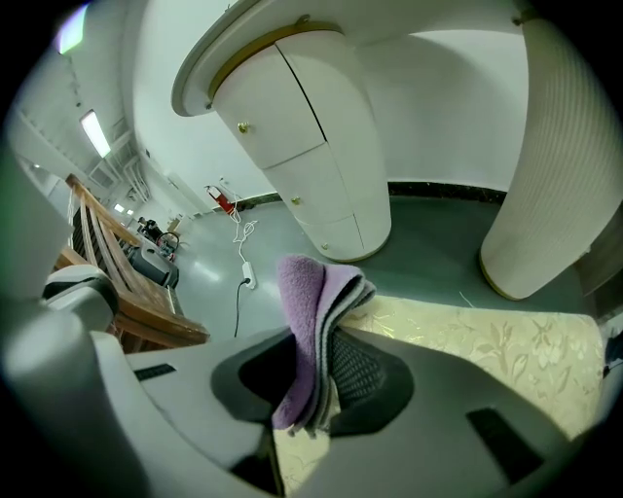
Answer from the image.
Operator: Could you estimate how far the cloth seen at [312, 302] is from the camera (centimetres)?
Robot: The camera is 9.4 centimetres from the cloth seen at [312, 302].
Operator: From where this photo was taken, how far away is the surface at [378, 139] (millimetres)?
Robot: About 332 millimetres.
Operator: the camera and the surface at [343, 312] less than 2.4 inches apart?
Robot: no
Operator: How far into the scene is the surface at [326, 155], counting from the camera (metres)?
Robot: That's 0.291 metres.
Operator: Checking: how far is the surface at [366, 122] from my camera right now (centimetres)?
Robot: The depth is 27.1 centimetres.
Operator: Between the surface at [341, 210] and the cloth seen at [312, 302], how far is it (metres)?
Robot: I get 0.367 metres.
